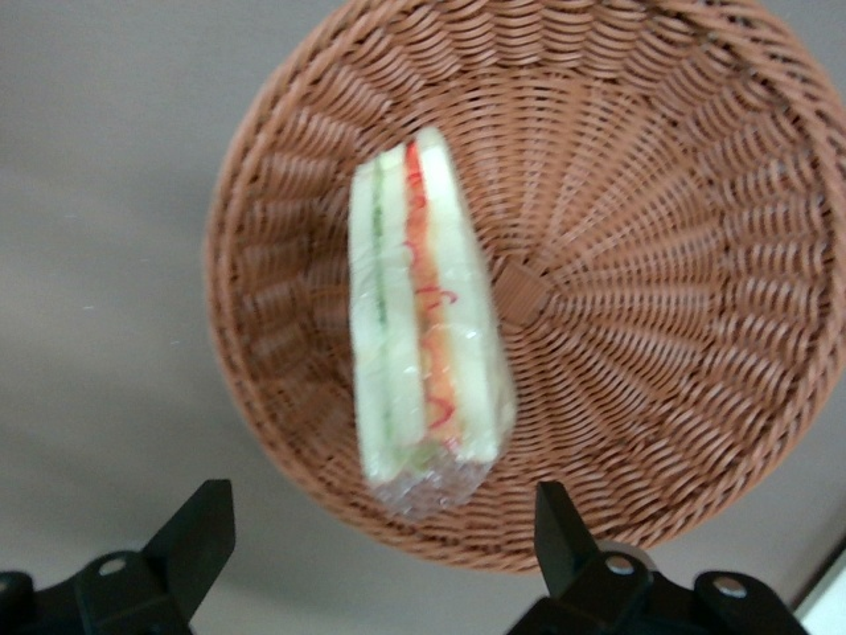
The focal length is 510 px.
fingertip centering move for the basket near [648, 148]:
right: 11.9 cm and up: 12.1 cm
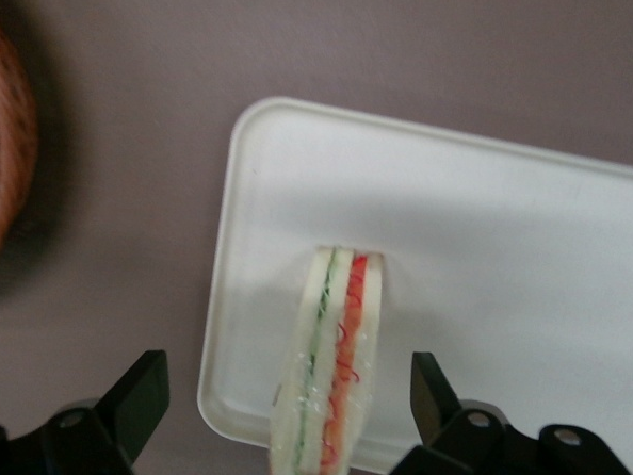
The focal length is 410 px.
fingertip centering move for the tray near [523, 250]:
right: 15.2 cm and up: 1.4 cm
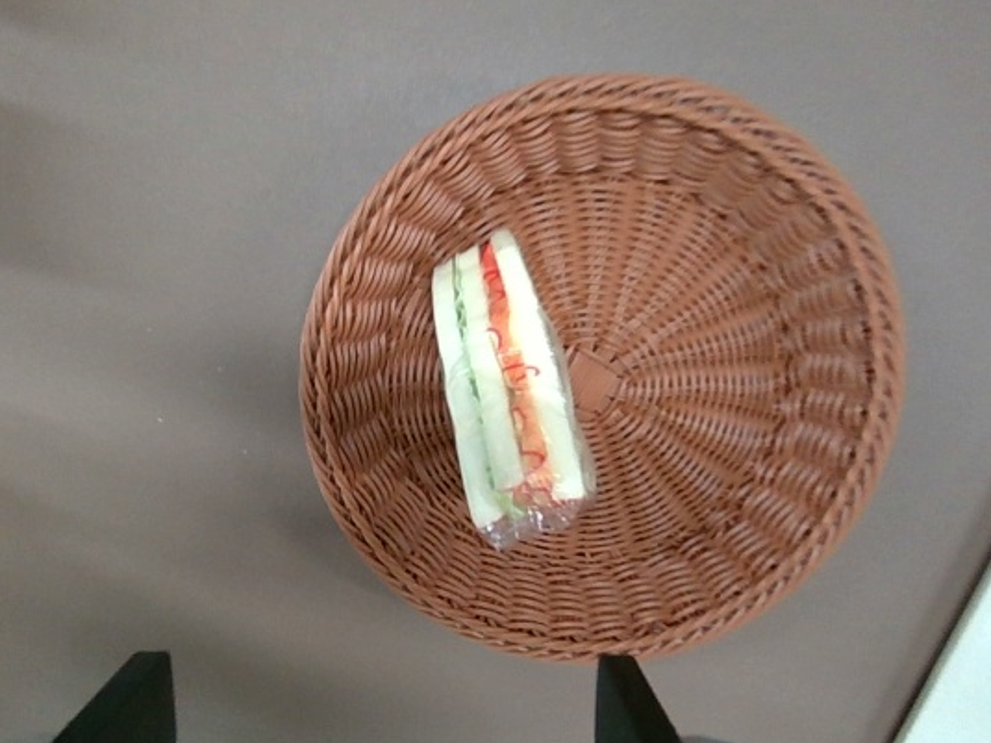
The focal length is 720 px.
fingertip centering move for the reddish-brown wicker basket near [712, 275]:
right: 15.3 cm and up: 9.9 cm
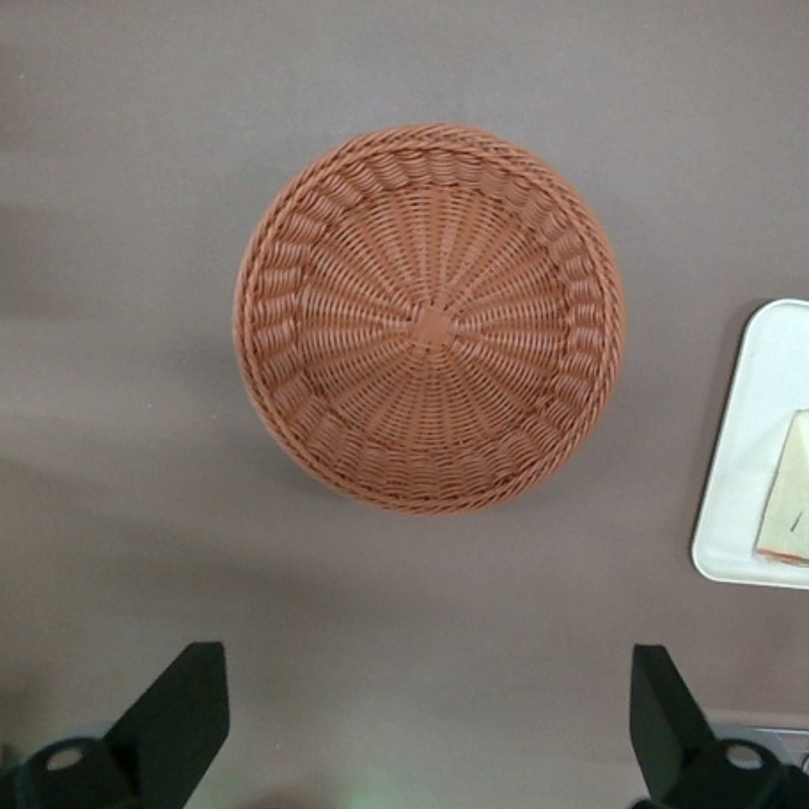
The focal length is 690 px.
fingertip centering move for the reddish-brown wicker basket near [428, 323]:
left: 3.1 cm and up: 7.5 cm
